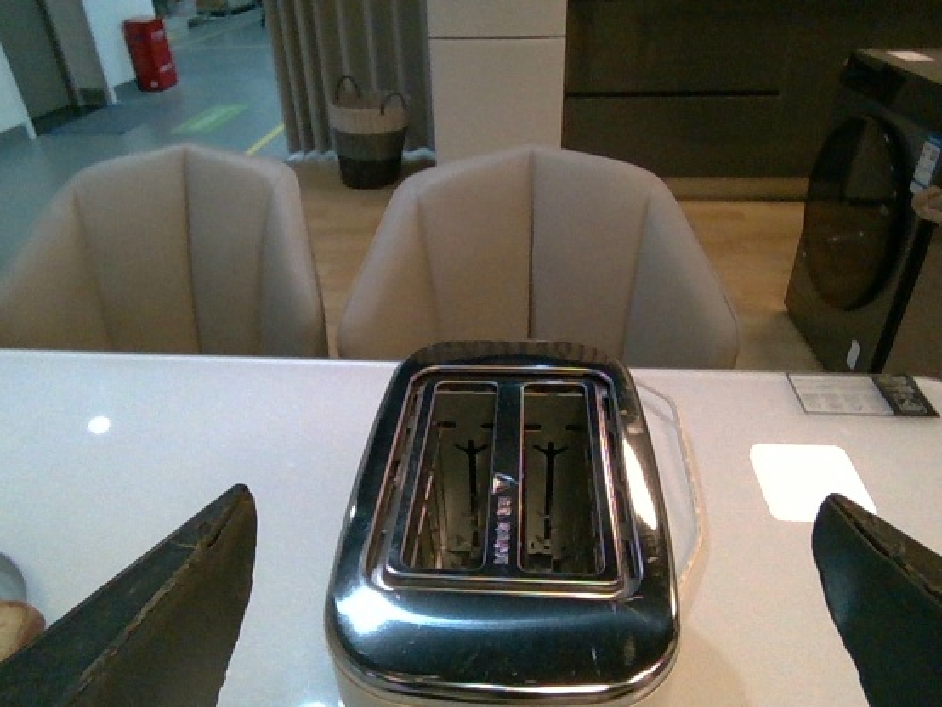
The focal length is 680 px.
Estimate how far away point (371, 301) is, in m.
0.848
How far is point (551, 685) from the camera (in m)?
0.260
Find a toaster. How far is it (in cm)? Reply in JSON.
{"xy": [502, 624], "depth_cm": 27.5}
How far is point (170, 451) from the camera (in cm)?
66.7
